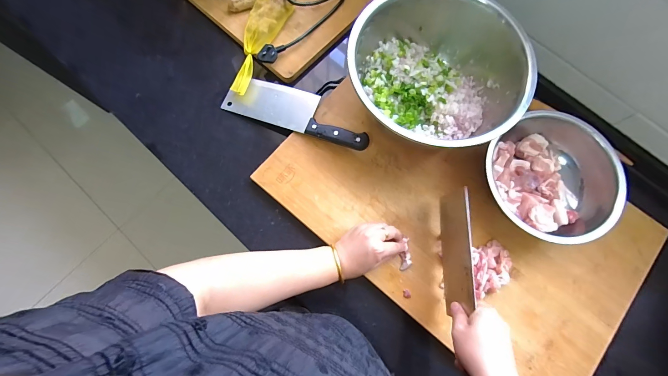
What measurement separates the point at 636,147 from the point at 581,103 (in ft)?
0.397

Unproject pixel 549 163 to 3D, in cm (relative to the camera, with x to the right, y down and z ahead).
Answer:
(35.1, -4.0, 46.6)

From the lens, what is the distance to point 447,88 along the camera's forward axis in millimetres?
486

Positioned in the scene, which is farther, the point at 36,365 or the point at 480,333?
the point at 480,333

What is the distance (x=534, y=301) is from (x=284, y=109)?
1.697 ft

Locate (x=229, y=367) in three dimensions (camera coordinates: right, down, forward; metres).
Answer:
(-0.062, 0.105, 0.168)

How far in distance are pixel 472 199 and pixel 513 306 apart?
17.3cm

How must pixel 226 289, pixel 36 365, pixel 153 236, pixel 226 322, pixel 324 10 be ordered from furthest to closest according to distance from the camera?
pixel 153 236, pixel 324 10, pixel 226 289, pixel 226 322, pixel 36 365

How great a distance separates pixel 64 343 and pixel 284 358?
0.390ft

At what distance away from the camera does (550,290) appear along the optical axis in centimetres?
44.8

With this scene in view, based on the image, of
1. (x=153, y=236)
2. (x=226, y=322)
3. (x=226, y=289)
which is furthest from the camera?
(x=153, y=236)

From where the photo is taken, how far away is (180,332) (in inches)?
7.11

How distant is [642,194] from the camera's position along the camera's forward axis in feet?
1.735

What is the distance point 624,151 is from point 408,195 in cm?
40.6

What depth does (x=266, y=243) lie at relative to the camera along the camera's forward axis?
479 millimetres

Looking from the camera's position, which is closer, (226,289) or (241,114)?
(226,289)

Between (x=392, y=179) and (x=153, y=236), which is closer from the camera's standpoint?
(x=392, y=179)

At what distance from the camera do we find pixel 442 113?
0.476m

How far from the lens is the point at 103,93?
52.7 cm

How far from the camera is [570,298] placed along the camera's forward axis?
445 mm

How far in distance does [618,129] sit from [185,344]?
70.4 centimetres

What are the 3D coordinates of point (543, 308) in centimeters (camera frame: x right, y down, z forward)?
(32.4, 18.6, 44.1)

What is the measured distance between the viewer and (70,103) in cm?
150.8
